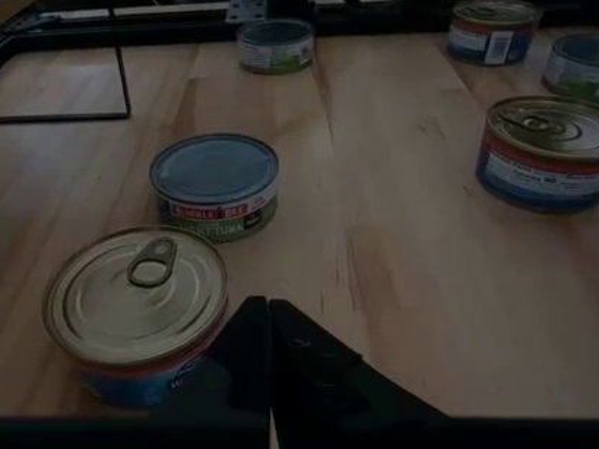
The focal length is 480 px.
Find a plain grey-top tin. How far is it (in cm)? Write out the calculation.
Location: (273, 40)
Edge pixels: (238, 46), (313, 46)
Size in pixels = 313 - 238 = 75 px
Physical size ≈ 8.0 cm
Distance from the camera = focal length * physical size / size in pixels = 480 * 8.0 / 75 = 51.2 cm
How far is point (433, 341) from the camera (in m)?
0.236
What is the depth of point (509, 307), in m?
0.249
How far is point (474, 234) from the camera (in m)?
0.294
